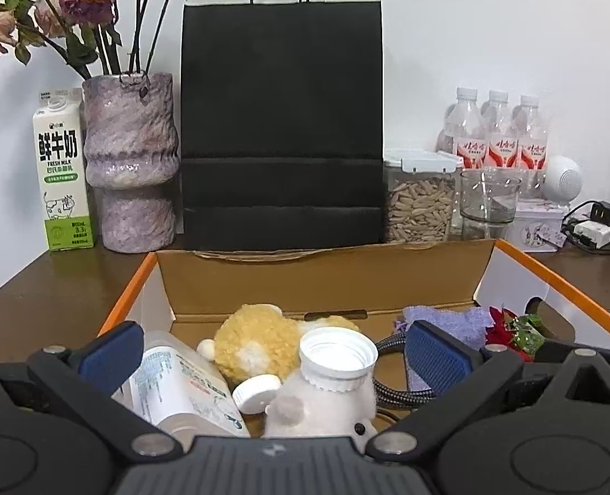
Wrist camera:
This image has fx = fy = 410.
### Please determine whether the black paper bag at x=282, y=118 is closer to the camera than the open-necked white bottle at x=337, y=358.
No

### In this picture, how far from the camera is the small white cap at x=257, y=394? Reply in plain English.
Its depth is about 22.4 cm.

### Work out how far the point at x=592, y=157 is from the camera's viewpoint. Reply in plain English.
Approximately 64.7 cm.

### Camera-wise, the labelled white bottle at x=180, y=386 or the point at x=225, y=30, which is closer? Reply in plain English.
The labelled white bottle at x=180, y=386, by the look of it.

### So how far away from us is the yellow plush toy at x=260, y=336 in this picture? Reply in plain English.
I'd estimate 25.6 cm.

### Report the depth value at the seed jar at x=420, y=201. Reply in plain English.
The seed jar at x=420, y=201 sits about 53.9 cm away.

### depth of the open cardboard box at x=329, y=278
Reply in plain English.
Its depth is about 37.5 cm.

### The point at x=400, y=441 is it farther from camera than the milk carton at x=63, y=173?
No

